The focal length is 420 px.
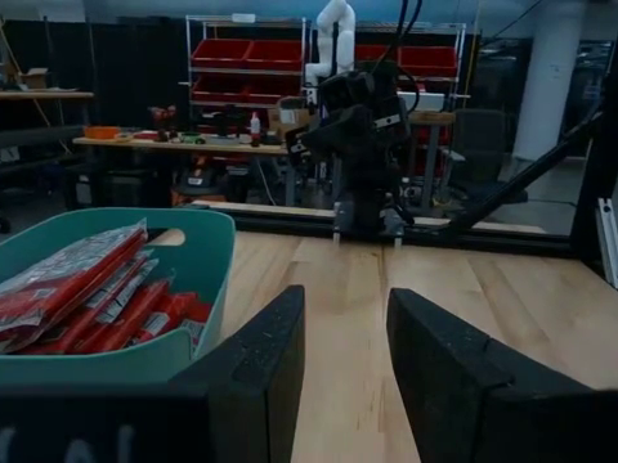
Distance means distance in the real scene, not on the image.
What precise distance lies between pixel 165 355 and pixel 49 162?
364.8cm

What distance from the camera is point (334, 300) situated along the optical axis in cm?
52.3

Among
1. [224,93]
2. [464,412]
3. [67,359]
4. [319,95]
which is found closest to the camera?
[464,412]

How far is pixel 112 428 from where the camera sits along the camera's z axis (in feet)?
0.113

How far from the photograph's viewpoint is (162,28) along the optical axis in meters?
3.812

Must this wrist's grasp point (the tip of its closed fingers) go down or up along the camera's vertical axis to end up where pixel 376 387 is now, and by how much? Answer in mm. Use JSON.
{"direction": "down", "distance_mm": 120}

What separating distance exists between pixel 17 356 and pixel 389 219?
63.7 centimetres

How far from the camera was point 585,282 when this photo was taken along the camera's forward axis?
604 millimetres

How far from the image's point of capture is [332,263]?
63.7 centimetres

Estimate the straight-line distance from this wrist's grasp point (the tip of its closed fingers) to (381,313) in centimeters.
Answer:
40.4

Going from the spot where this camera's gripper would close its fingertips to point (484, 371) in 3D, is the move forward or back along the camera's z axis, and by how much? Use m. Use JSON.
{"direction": "back", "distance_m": 0.047}

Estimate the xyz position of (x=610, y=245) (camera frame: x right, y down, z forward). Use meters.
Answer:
(0.442, 0.020, 0.598)

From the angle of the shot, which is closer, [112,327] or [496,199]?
[112,327]

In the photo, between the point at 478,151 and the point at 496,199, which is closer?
the point at 496,199

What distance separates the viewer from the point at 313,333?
45.1 centimetres

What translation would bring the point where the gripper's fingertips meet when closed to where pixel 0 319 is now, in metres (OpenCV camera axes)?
(-0.191, 0.031, 0.133)

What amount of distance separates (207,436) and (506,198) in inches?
28.94

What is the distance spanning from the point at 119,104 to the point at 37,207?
118.7 cm

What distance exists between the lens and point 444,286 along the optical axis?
1.886ft

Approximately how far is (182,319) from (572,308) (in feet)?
1.567

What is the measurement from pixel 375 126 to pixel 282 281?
24.2cm

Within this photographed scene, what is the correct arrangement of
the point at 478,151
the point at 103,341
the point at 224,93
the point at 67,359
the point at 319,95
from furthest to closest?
the point at 224,93
the point at 478,151
the point at 319,95
the point at 103,341
the point at 67,359

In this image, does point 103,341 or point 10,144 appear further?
point 10,144

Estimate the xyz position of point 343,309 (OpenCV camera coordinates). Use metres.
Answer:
(0.041, 0.094, 0.502)

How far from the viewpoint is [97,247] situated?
13.35 inches

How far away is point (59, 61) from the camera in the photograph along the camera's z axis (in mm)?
3832

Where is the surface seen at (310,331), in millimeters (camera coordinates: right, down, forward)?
(2, 109, 456)
